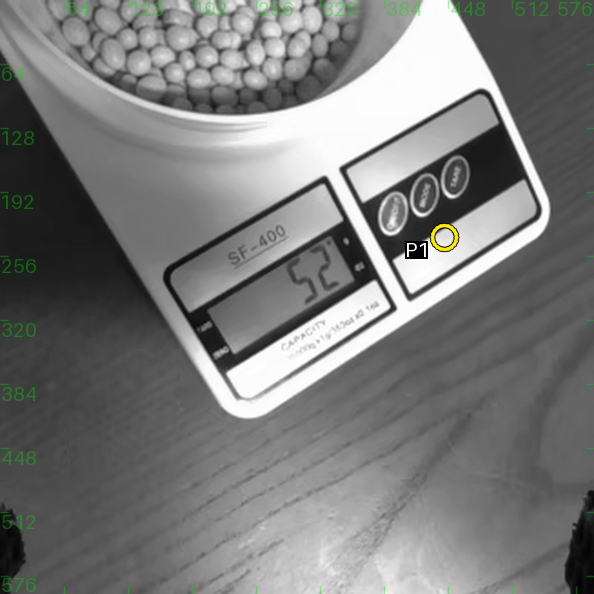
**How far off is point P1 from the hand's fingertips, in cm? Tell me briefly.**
About 15.6 cm.

